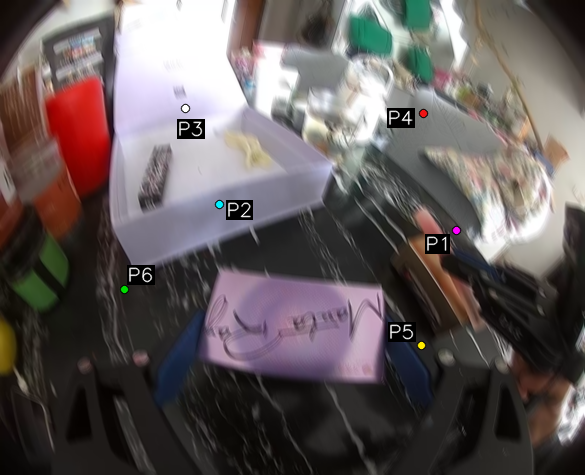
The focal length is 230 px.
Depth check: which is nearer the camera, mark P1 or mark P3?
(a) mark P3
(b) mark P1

a

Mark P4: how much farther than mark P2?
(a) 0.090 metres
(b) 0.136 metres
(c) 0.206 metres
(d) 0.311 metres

d

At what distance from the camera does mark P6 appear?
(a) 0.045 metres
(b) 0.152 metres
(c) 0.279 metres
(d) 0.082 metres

b

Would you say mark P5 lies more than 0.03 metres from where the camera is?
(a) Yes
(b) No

a

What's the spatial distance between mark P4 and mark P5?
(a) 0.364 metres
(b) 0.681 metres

b

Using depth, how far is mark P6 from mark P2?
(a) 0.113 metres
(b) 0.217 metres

a

